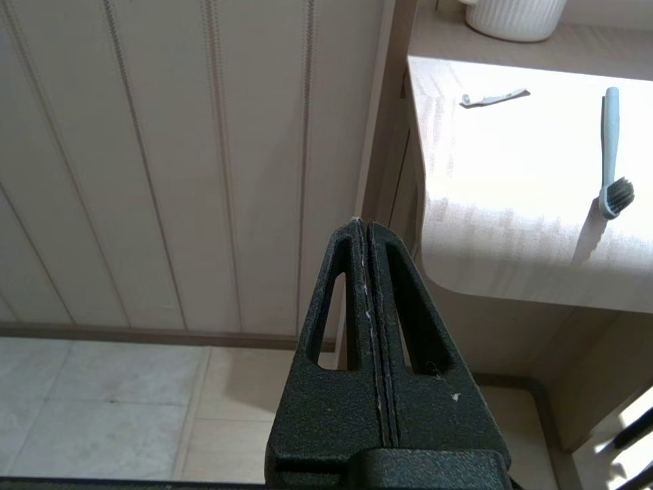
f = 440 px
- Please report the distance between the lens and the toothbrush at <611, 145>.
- Approx. 0.322 metres.
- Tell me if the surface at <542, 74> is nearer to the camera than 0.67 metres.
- Yes.
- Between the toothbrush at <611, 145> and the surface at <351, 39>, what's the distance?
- Approx. 0.363 metres.
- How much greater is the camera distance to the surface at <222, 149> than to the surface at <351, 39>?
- Approx. 0.131 metres.
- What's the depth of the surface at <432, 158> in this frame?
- Approx. 0.315 metres.
